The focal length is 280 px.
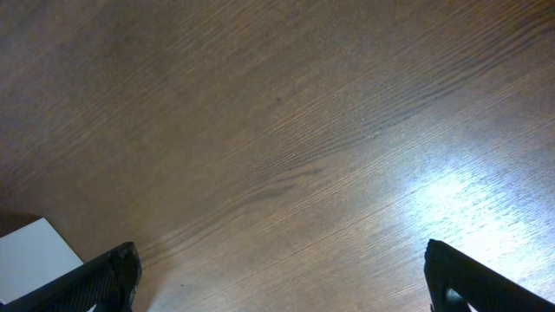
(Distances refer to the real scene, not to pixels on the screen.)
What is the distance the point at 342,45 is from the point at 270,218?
20.7 centimetres

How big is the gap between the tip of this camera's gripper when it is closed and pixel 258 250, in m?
0.262

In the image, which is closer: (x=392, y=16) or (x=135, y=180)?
(x=392, y=16)

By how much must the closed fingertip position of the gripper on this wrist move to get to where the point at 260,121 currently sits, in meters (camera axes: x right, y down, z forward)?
(-0.016, -0.071, 0.215)

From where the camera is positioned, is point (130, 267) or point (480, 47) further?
point (480, 47)

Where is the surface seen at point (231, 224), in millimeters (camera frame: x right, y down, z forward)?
(-52, 83, 338)

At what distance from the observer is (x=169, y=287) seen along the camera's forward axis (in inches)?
14.31

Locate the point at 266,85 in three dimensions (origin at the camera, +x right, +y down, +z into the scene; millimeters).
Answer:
(-9, -74, 301)

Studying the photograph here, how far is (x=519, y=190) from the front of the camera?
0.304m

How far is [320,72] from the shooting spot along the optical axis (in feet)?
0.967

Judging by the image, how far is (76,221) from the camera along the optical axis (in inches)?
13.91

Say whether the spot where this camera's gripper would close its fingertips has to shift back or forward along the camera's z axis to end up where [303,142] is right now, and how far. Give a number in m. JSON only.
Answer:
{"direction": "forward", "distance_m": 0.217}

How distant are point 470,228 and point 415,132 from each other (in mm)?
131

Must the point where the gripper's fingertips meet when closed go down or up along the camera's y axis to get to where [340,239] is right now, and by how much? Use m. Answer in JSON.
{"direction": "down", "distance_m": 0.065}

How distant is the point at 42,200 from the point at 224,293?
0.258 metres

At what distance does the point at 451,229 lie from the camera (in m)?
0.319

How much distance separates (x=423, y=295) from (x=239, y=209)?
0.246 metres

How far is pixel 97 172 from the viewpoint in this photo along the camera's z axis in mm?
337

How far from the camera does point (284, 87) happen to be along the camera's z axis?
11.83 inches

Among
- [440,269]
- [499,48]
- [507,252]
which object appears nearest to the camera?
[440,269]

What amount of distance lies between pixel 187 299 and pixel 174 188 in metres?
0.152

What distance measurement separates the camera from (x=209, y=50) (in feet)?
0.979

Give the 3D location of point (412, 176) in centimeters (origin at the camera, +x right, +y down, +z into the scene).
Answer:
(15.2, 2.4, 31.0)

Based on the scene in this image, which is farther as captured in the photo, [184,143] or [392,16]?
[184,143]

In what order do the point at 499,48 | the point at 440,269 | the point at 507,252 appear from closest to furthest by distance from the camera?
the point at 440,269, the point at 499,48, the point at 507,252

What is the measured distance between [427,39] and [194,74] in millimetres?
244

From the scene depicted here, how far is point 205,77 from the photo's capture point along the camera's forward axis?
0.999 feet
